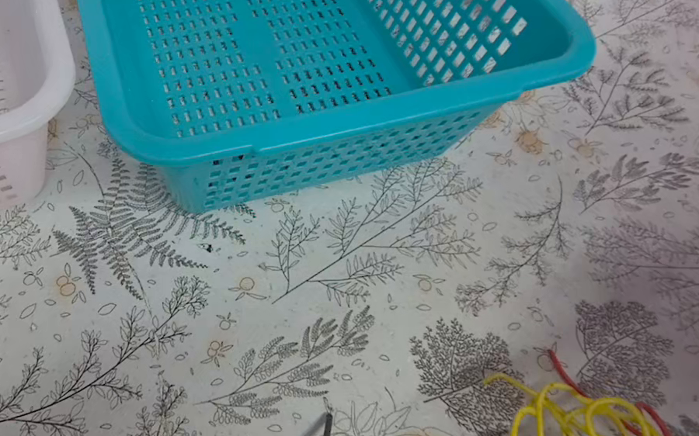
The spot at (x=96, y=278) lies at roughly 28.4 cm from the camera.
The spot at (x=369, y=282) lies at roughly 32.9 cm from the camera.
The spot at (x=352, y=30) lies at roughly 44.2 cm from the camera.
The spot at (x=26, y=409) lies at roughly 24.1 cm from the camera.
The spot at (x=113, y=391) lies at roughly 25.8 cm from the camera.
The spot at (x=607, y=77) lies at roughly 47.7 cm from the camera.
